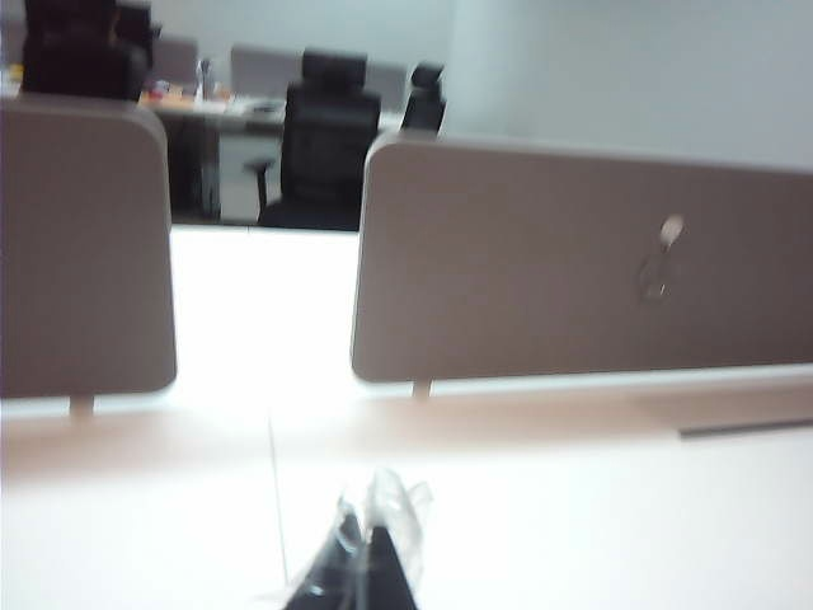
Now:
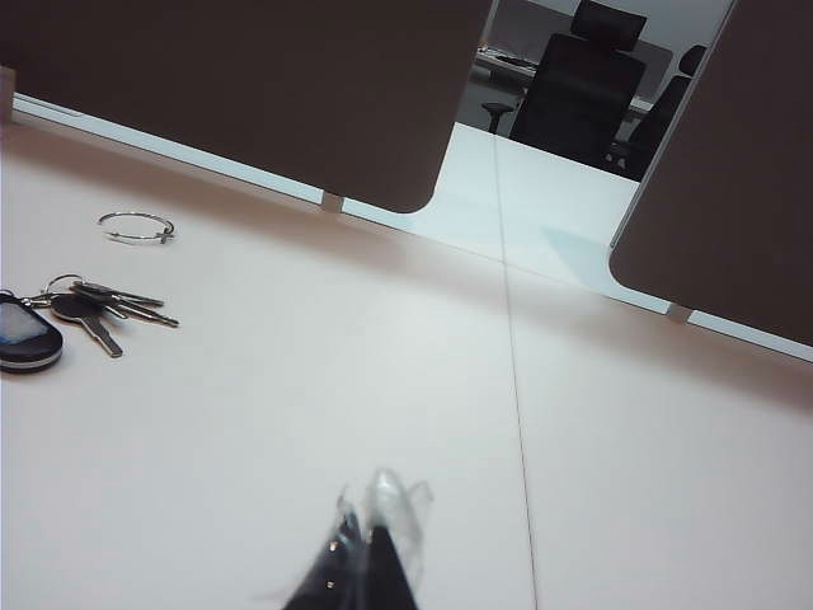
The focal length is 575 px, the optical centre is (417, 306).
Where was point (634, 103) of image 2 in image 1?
[383, 122]
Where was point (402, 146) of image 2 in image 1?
[131, 345]
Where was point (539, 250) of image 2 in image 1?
[300, 368]
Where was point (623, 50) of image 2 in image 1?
[356, 84]
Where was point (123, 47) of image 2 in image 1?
out of view
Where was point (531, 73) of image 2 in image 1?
[281, 119]
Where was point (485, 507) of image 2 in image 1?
out of view
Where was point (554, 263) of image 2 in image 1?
[315, 378]
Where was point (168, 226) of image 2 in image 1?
out of view
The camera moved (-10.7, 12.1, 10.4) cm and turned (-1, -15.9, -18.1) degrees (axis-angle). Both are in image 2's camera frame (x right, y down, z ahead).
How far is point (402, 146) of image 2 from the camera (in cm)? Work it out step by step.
Same point in image 1: (131, 345)
Lens distortion: small
With the camera's turn undone = (131, 345) rotated by (1, 15.9, 18.1) degrees = (311, 273)
Parallax in y = 273 - 146 = 127 px
Pixels from centre = 273 - 306 = -33 px
Depth = (focal length · move down - pixels from centre · move ahead) / parallax = (575 · 12.1 - (-33) · 10.4) / 127 = (6957.5 - (-343.2)) / 127 = 7300.7 / 127 = 57.5 cm
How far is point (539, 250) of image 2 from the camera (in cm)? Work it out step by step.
Same point in image 1: (300, 368)
Lens distortion: small
With the camera's turn undone = (300, 368) rotated by (1, 15.9, 18.1) degrees = (447, 343)
Parallax in y = 343 - 250 = 93 px
Pixels from centre = 343 - 306 = 37 px
Depth = (focal length · move down - pixels from centre · move ahead) / parallax = (575 · 12.1 - 37 · 10.4) / 93 = (6957.5 - 384.8) / 93 = 6572.7 / 93 = 70.7 cm
